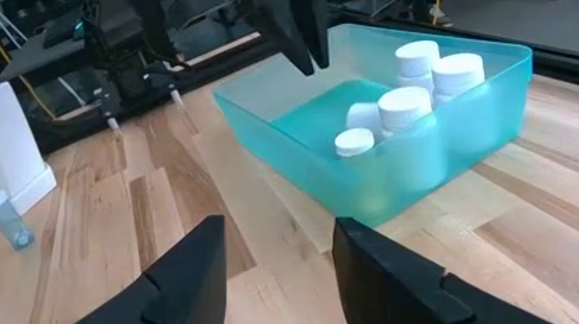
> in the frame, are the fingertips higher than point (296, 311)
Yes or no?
Yes.
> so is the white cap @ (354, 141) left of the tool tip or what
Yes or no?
No.
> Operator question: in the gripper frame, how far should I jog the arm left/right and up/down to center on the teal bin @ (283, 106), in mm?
36 mm right and 81 mm down.
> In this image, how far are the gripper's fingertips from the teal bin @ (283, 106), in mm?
447 mm.
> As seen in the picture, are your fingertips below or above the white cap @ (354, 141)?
Below.
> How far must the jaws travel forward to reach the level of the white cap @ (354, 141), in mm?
206 mm.
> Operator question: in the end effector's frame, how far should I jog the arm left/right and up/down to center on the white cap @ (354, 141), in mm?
67 mm right and 46 mm down.
